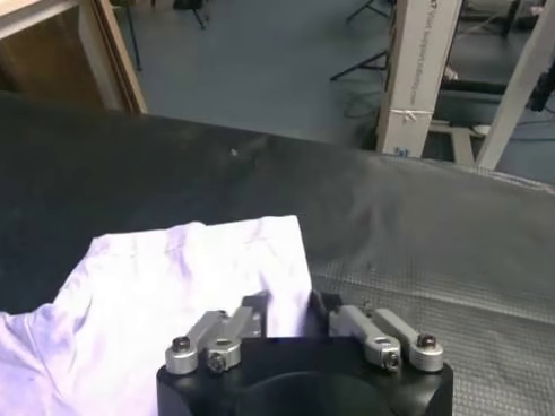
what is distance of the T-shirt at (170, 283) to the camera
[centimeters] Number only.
25.5
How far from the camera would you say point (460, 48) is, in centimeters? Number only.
245.5
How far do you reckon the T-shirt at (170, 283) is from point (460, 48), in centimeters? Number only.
277.0
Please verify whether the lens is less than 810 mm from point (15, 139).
Yep
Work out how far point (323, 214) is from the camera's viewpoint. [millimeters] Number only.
282
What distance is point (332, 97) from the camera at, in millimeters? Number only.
2032
